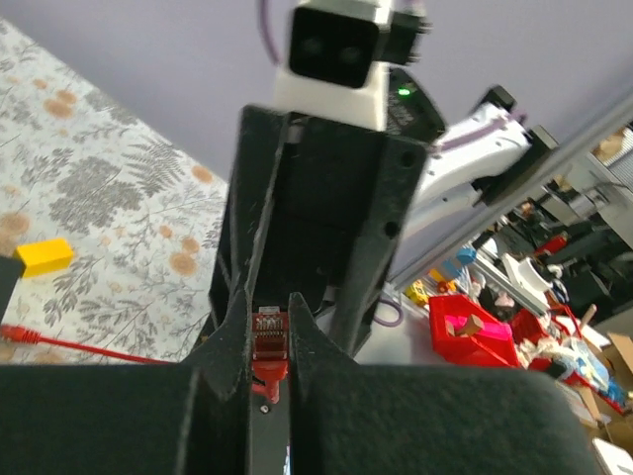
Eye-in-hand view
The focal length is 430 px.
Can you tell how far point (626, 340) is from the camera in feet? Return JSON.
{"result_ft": 11.5}
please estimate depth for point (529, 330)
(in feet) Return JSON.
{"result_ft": 11.1}
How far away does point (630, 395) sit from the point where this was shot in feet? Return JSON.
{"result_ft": 9.8}
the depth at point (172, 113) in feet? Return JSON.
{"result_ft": 2.5}
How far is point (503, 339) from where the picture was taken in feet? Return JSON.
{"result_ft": 2.8}
